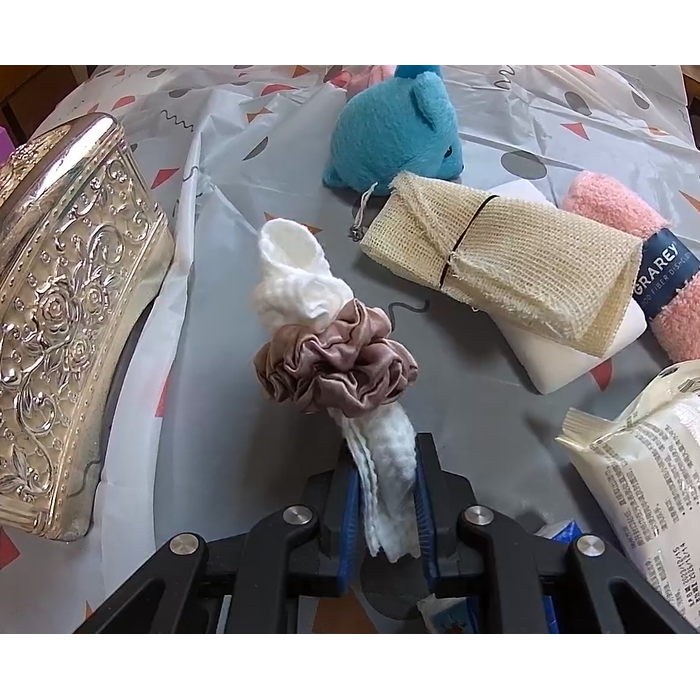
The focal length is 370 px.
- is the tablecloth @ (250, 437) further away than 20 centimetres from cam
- no
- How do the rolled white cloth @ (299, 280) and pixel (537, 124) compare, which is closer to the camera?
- the rolled white cloth @ (299, 280)
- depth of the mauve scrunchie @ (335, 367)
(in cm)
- 9.9 centimetres
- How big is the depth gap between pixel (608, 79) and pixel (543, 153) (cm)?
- 4.2 centimetres
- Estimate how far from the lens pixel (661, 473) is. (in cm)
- 8.1 centimetres
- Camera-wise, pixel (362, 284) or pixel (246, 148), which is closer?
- pixel (362, 284)
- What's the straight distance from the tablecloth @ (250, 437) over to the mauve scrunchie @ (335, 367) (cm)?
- 6.1 centimetres
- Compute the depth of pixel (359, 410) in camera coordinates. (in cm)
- 9.8 centimetres
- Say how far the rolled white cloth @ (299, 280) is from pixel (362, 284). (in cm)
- 7.1 centimetres
